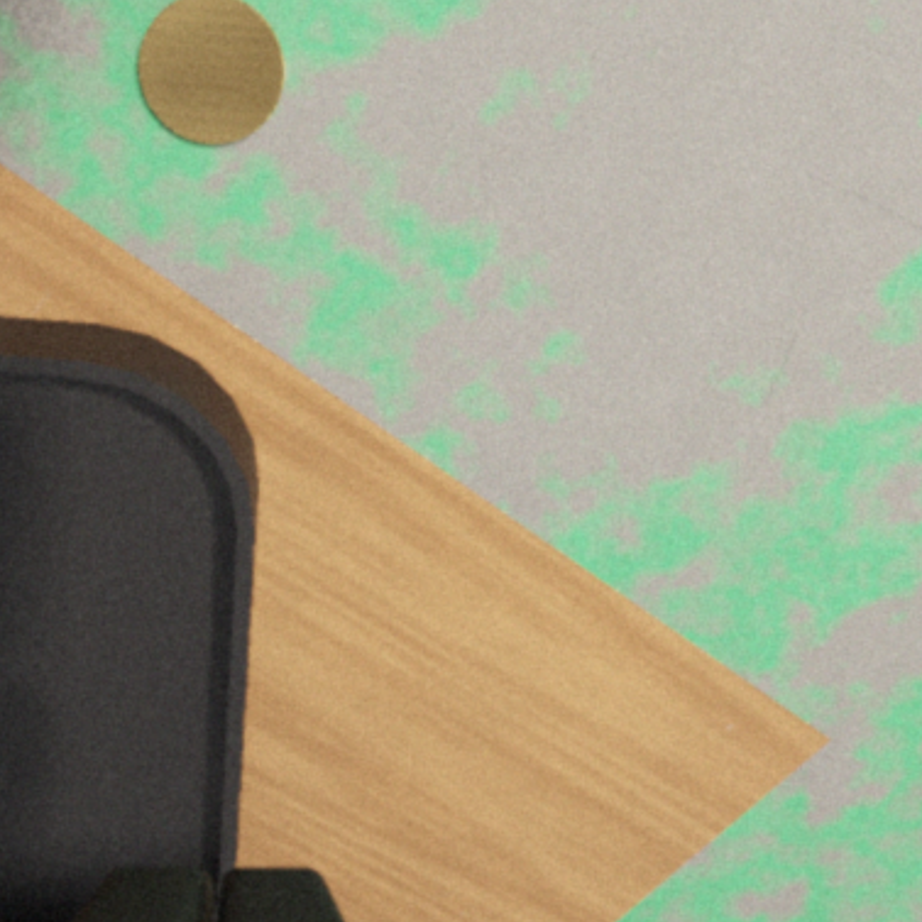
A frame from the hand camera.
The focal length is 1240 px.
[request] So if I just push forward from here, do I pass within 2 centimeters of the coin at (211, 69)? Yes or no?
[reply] No
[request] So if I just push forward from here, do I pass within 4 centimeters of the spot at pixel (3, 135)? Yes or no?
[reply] No
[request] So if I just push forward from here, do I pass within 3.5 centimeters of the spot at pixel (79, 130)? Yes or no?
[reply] No
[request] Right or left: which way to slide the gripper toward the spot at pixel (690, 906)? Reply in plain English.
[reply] With respect to the fingers, the spot at pixel (690, 906) is located on the right.
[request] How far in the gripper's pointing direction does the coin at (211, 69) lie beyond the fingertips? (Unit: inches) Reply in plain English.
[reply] Along where the gripper points, the separation between its tips and the coin at (211, 69) is 5.1 inches.
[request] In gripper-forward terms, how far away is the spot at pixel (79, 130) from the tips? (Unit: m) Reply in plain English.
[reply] Only counting the approach direction, the spot at pixel (79, 130) is forward of the fingertip plane by 0.131 meters.
